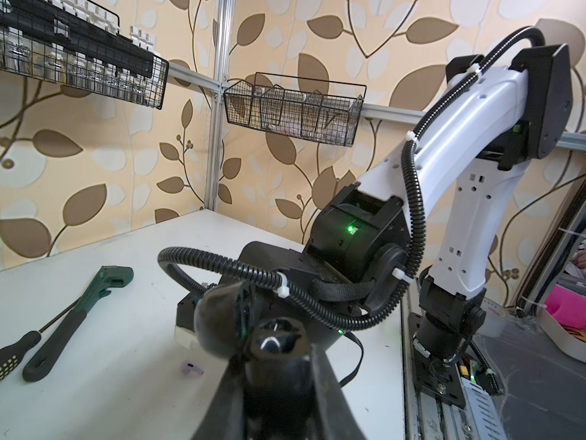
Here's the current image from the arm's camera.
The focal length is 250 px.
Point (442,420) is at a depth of 35.7 cm.
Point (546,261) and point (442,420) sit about 51.3 cm from each other.
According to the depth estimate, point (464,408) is 38.1 cm from the camera.
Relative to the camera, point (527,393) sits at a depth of 43.4 cm.
